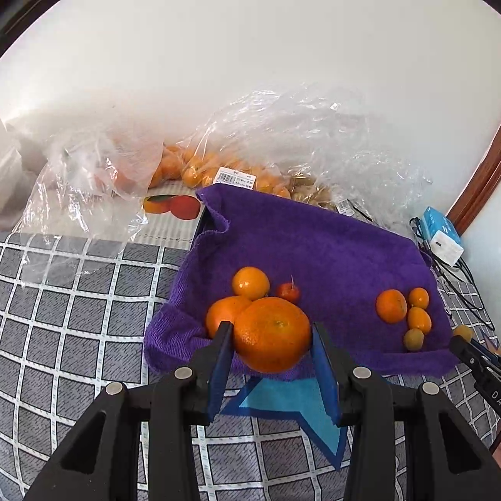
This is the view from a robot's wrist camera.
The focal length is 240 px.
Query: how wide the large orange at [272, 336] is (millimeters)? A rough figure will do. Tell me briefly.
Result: roughly 37 millimetres
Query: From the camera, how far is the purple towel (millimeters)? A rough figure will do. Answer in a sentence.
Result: I'd estimate 307 millimetres.
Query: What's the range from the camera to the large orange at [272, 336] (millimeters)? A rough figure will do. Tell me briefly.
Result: Close to 103 millimetres.
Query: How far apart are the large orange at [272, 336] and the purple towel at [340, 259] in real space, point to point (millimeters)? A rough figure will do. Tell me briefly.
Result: Approximately 227 millimetres.
